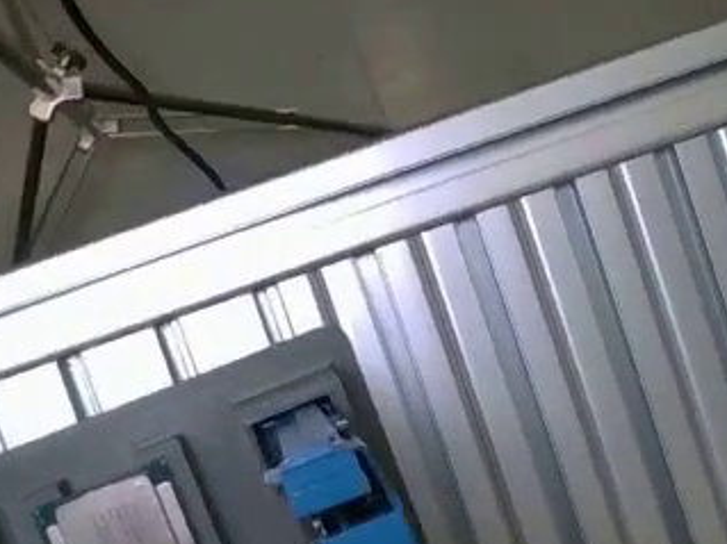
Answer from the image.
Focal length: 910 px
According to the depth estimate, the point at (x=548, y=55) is 1213 millimeters from the camera.
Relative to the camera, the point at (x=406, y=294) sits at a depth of 346 millimeters.
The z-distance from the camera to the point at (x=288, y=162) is 1146 millimeters.
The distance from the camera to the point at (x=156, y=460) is 316 millimeters.
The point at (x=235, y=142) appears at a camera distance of 1138 millimeters.
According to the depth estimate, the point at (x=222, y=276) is 339 millimeters from the camera.
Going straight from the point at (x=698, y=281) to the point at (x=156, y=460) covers 217 millimeters.
